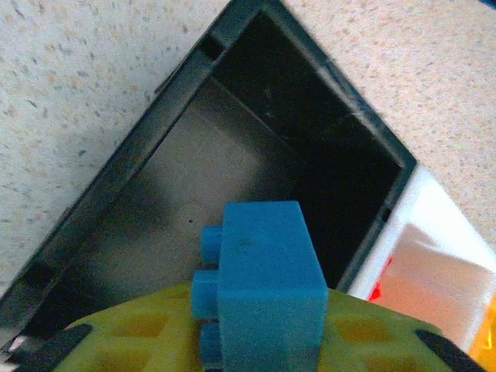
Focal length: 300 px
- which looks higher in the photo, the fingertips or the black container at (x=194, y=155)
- The black container at (x=194, y=155).
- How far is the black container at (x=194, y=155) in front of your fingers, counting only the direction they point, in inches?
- 3.9 in.
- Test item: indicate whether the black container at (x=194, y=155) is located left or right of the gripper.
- Left.
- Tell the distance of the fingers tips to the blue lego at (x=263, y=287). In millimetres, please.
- 40 mm.
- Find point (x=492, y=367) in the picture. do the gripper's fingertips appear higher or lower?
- Higher.
